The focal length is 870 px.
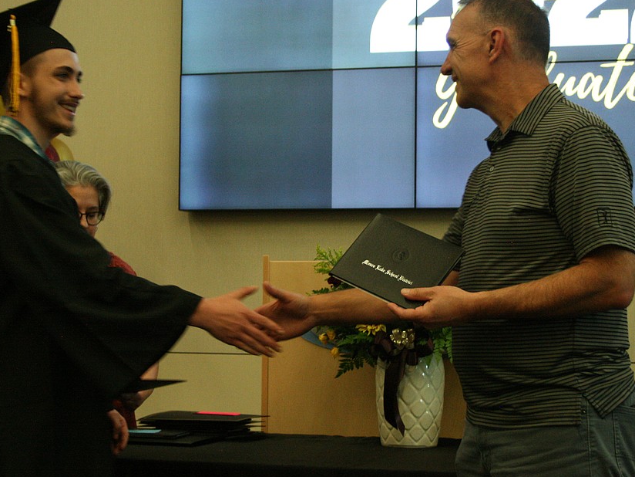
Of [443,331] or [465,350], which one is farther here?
[443,331]

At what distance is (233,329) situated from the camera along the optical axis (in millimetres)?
1716

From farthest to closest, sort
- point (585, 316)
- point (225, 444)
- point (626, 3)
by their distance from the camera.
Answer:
point (626, 3) → point (225, 444) → point (585, 316)

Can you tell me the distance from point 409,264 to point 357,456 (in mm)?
587

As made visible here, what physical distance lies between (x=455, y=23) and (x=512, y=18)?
13cm

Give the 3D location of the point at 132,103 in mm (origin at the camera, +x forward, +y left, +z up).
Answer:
(4286, 923, 674)

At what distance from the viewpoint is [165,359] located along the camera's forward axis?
13.9 feet

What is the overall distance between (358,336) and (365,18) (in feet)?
7.24

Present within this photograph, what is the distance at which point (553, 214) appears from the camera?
1545mm

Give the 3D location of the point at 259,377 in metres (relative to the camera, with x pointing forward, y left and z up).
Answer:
(4.16, 0.28, -0.66)

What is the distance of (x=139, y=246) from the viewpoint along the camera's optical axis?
4283 millimetres

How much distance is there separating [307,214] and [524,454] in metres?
2.68

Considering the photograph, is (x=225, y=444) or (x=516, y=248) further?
(x=225, y=444)

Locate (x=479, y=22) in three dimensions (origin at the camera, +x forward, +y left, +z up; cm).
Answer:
(174, -33, 43)

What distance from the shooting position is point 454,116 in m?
3.94

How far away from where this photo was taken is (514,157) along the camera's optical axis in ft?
5.32

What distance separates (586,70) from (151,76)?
2.07 metres

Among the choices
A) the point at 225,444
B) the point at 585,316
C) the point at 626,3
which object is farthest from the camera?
the point at 626,3

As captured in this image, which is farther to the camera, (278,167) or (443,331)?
(278,167)

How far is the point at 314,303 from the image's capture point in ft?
6.54

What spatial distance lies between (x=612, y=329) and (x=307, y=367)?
1106mm

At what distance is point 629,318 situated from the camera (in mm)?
3890

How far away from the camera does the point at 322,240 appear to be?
4.09 meters
